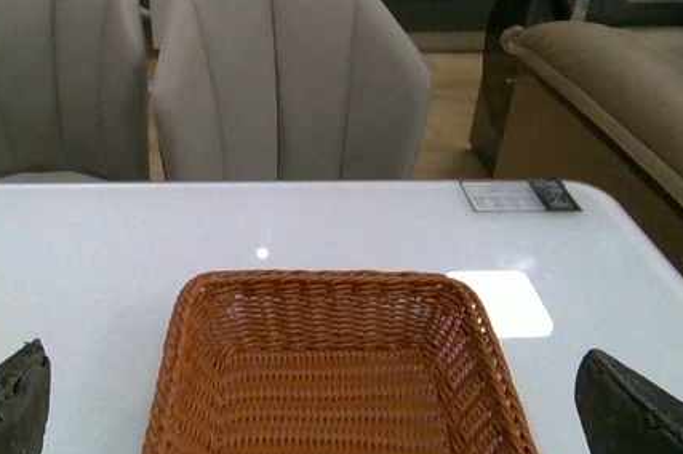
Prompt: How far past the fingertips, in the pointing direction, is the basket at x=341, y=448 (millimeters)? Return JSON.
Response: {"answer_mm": 252}

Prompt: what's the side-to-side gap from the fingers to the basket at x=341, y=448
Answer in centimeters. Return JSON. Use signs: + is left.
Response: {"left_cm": -5.1}

